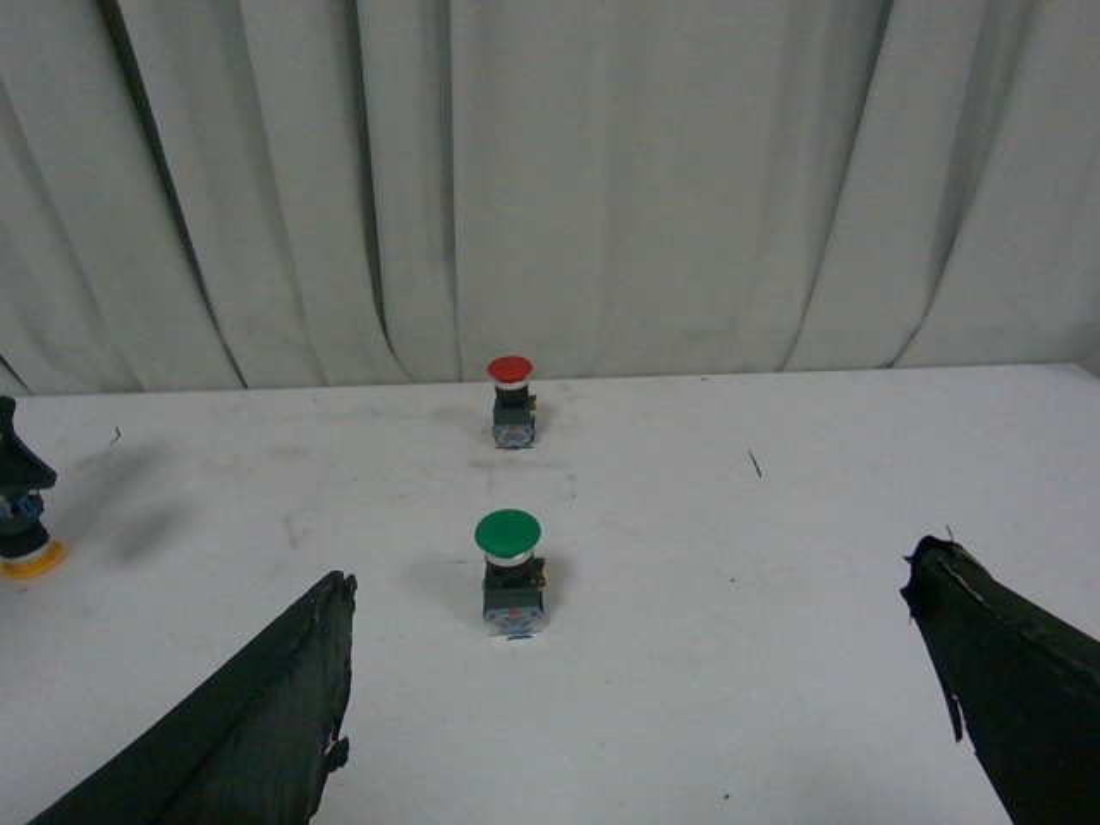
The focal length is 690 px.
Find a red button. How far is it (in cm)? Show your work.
Position in the image: (513, 368)
Edges: (488, 369), (531, 369)
Size in the image = 531 - 488 = 43 px
Physical size ≈ 3.6 cm
Distance from the camera = focal length · physical size / size in the image = 690 · 3.6 / 43 = 57.8 cm
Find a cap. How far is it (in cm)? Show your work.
Position in the image: (509, 533)
Edges: (484, 549), (536, 523)
Size in the image = √((536 - 484)² + (549 - 523)²) = 58 px
Physical size ≈ 3.4 cm
Distance from the camera = focal length · physical size / size in the image = 690 · 3.4 / 58 = 40.4 cm
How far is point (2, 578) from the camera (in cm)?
48.3
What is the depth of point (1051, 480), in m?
0.543
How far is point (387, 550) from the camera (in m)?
0.496
